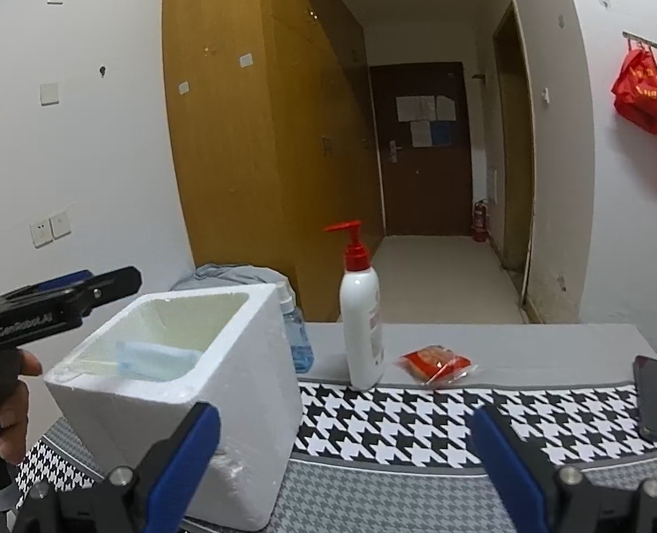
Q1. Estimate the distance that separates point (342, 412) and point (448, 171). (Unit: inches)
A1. 142.6

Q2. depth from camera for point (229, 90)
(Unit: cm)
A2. 132.3

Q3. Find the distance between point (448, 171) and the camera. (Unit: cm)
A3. 348.6

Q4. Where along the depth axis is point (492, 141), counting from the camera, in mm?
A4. 2780

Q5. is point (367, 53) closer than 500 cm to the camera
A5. Yes

